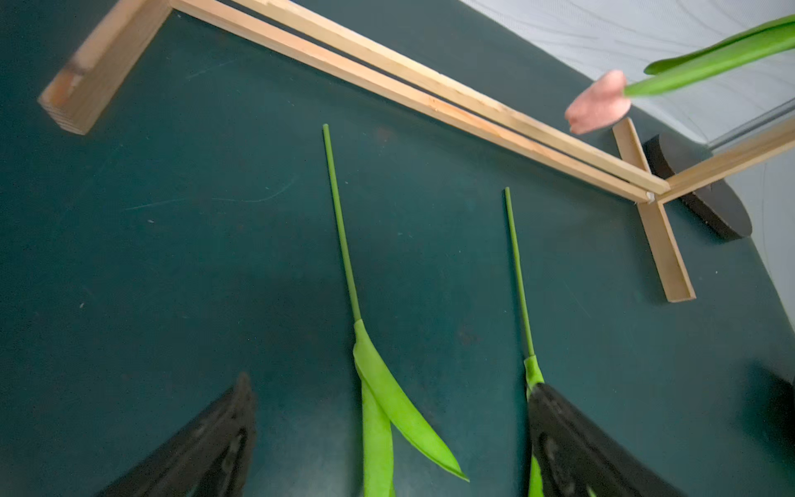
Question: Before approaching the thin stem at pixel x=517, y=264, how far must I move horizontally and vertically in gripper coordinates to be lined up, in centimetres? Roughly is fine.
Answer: Right by 12 cm, then down by 5 cm.

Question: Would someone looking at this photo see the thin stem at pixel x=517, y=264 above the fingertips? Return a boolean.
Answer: True.

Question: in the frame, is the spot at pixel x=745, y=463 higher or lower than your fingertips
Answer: Lower.

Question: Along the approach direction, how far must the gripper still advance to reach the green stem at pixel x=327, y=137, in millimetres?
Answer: 189 mm.

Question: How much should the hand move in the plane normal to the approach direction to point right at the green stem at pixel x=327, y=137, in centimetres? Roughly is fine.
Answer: Left by 6 cm, then up by 5 cm.

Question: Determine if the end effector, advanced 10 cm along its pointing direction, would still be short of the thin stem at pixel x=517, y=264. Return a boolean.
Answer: True

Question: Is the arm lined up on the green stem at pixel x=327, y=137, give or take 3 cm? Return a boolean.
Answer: False

